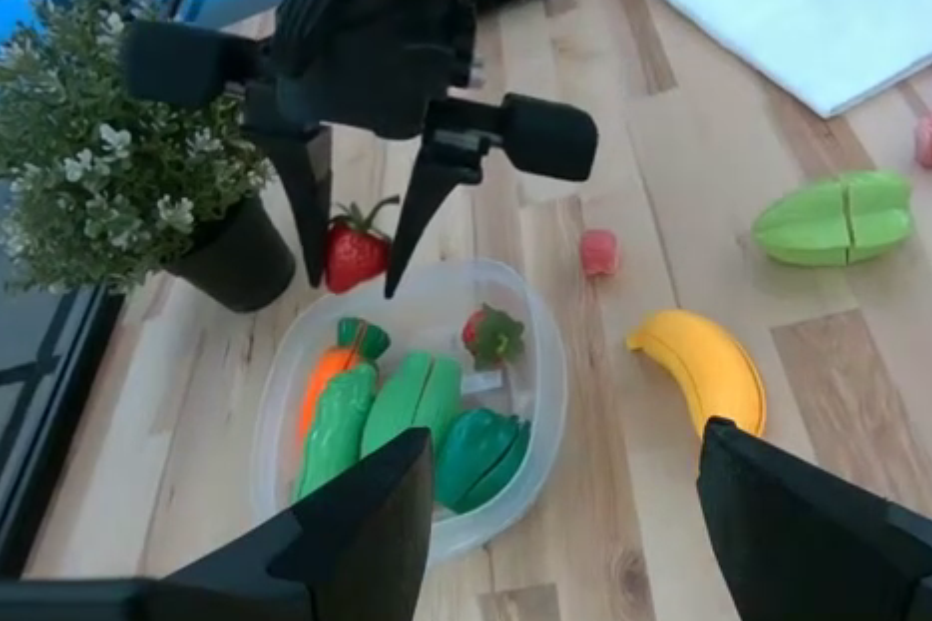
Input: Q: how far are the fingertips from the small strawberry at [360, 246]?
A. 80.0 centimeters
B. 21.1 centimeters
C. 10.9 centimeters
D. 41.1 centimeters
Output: B.
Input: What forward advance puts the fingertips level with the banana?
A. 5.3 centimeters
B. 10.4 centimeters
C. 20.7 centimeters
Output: C.
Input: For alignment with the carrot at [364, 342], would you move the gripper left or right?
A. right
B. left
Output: B.
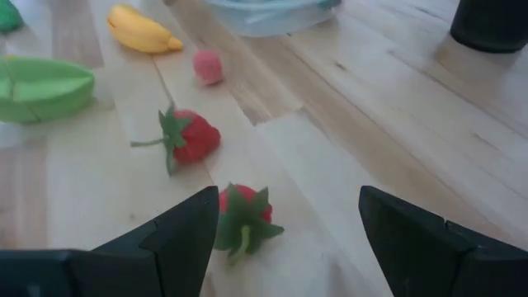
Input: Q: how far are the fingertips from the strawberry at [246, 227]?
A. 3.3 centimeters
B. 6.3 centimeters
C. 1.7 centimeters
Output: A.
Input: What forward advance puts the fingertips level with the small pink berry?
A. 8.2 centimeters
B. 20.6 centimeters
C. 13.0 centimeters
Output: C.
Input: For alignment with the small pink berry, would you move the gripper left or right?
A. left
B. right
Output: A.
